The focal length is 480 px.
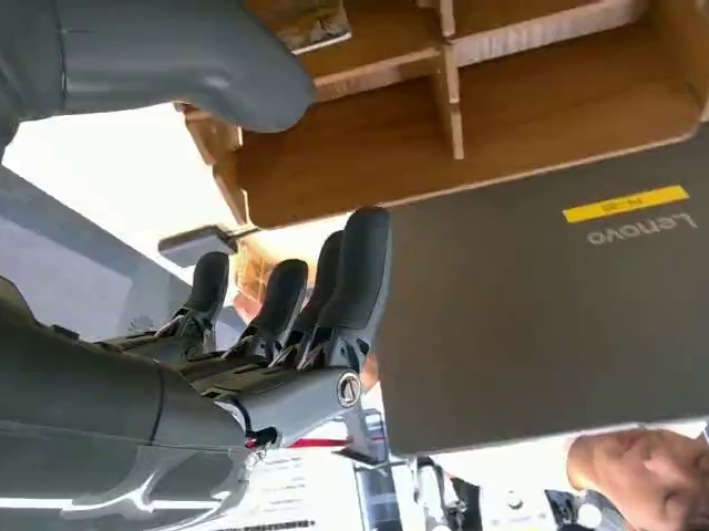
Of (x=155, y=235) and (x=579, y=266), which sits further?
(x=155, y=235)

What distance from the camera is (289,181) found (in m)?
0.234

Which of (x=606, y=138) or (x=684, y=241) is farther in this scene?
(x=684, y=241)

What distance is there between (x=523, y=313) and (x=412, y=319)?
70 mm

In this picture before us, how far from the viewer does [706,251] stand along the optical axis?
1.033 feet

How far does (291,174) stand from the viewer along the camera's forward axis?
0.235 metres

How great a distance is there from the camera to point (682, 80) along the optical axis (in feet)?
0.718

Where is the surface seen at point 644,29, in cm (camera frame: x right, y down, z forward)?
(13.1, -10.8, 23.0)

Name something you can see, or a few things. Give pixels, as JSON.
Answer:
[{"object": "box", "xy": [462, 123]}]

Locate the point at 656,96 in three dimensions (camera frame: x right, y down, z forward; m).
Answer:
(0.129, -0.073, 0.217)

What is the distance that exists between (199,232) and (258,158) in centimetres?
27.8

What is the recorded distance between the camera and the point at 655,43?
0.227m

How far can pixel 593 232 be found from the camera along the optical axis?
0.339 m

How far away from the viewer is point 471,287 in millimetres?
334

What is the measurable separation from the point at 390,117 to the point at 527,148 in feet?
0.211

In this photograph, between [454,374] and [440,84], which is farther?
[454,374]

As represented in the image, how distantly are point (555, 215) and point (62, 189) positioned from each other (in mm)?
395

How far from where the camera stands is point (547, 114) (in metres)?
0.219
